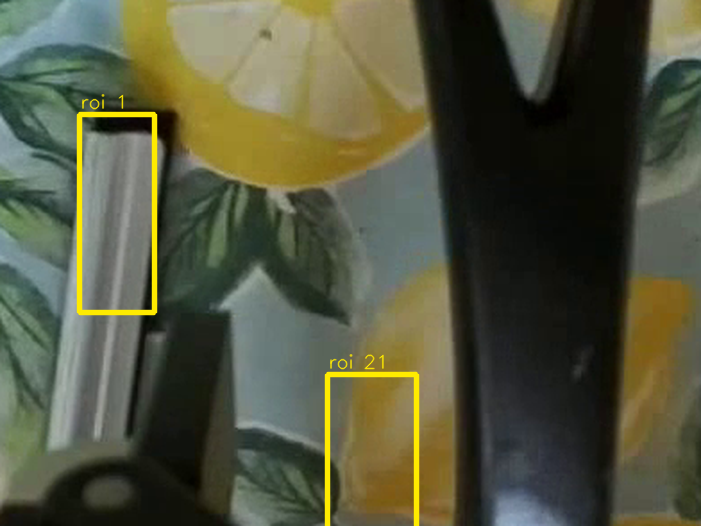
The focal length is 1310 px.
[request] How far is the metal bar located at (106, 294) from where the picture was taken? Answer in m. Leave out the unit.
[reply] 0.289
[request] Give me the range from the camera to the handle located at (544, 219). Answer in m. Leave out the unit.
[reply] 0.185
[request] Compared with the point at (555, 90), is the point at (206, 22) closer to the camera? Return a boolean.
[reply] False
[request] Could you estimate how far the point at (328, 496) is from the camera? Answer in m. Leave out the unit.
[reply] 0.311
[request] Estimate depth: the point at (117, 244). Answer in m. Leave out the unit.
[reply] 0.287
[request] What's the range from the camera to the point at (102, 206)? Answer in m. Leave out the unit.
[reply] 0.282
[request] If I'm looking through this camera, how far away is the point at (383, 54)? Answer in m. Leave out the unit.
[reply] 0.288
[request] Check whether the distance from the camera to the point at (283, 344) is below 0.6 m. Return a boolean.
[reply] True
